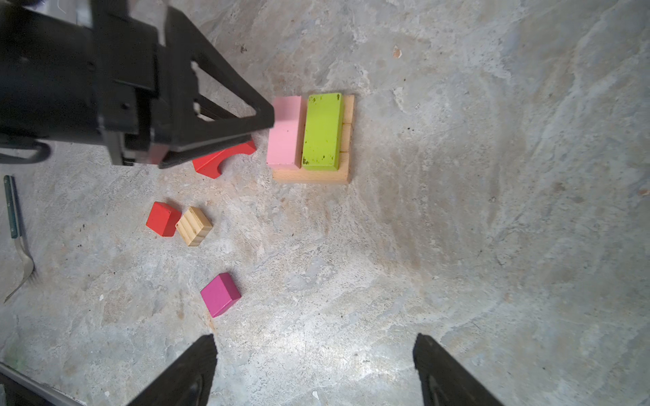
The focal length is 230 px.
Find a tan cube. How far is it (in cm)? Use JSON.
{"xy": [193, 226], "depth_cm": 25.0}
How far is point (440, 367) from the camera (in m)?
0.072
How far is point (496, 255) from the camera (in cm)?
17.5
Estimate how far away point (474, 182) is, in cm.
18.4
